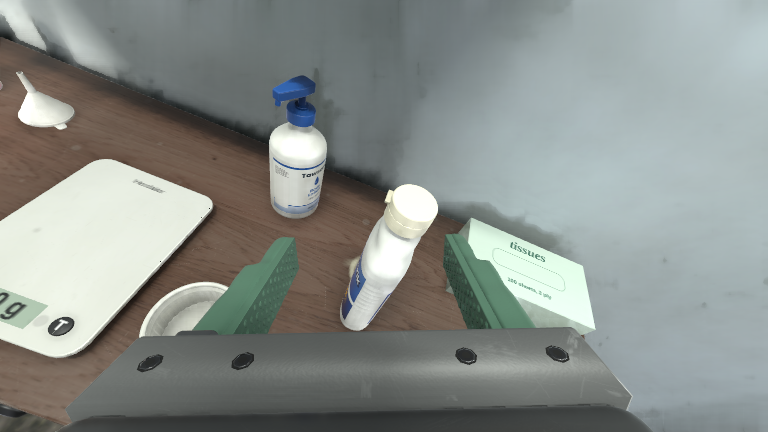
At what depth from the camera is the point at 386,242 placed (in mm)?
250

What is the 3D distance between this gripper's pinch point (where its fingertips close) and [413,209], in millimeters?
77

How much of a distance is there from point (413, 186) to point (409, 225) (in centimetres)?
3.7

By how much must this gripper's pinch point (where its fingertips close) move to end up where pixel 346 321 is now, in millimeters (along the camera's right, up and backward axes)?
(-38, -108, -192)

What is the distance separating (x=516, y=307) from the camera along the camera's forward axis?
0.100 m

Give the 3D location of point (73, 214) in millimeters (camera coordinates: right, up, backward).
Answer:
(-367, 2, -345)

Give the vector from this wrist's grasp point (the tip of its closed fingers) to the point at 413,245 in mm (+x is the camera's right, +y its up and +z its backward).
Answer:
(33, -6, -91)

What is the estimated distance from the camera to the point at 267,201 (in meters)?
0.454

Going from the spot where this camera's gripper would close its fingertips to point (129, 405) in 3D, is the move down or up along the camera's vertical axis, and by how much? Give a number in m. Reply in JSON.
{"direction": "down", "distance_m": 0.017}

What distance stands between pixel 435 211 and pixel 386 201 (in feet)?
0.131

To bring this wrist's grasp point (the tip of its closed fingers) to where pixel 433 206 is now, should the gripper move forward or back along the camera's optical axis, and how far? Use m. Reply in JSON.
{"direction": "forward", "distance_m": 0.074}

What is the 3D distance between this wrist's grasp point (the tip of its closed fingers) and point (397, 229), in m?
0.076

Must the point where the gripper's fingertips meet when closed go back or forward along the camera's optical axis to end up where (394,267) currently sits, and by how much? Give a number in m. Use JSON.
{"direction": "forward", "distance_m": 0.092}

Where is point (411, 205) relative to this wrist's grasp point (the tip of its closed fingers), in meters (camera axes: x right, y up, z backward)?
(0.029, 0.028, -0.068)

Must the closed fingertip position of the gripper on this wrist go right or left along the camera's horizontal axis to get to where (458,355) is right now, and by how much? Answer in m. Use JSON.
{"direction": "right", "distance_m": 0.024}

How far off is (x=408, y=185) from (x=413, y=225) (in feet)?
0.121

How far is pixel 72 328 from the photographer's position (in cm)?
28.2

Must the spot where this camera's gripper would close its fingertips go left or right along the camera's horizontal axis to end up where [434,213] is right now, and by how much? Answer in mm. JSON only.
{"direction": "right", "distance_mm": 48}

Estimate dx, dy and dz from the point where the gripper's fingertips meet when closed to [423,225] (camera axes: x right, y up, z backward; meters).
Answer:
(0.038, 0.012, -0.067)

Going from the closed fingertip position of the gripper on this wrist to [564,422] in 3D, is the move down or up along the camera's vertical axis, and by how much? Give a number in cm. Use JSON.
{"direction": "down", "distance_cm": 1.7}
